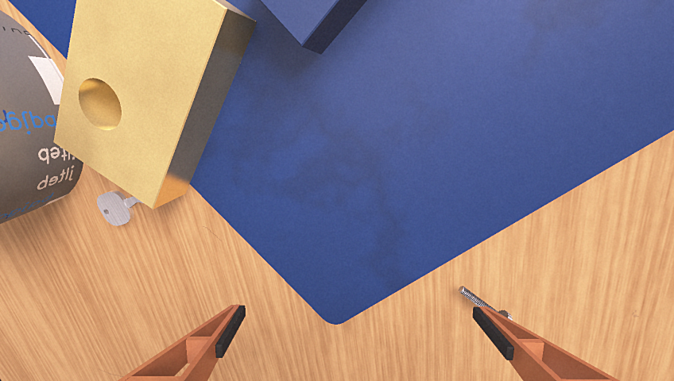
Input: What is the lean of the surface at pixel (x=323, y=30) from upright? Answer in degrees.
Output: 0
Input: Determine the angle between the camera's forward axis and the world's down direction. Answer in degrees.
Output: 23
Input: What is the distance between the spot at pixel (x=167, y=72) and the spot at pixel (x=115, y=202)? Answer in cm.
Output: 10.8
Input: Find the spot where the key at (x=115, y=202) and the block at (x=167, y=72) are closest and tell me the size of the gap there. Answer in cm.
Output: 1.1
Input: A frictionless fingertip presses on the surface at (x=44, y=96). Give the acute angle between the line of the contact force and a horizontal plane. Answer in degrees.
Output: 5
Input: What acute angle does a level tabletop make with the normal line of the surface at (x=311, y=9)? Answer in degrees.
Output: 90
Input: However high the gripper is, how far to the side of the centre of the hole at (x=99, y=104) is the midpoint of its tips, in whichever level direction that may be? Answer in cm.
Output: 14.7
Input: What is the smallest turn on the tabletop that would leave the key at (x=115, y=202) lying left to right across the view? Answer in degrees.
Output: 21
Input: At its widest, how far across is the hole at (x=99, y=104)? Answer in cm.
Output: 2.3
